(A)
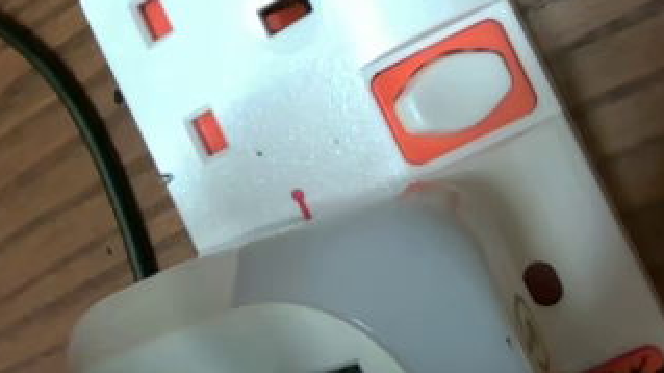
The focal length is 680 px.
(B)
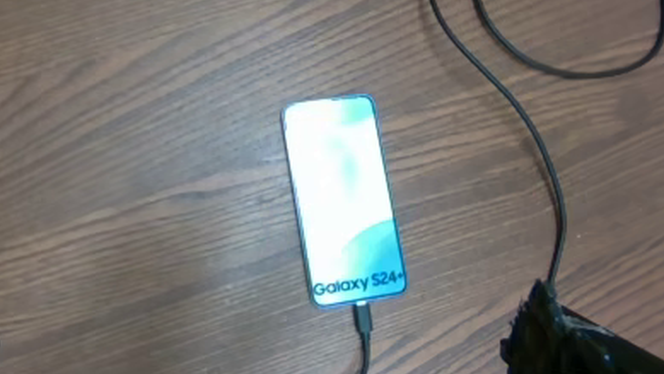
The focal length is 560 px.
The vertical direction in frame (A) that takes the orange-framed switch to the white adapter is down.
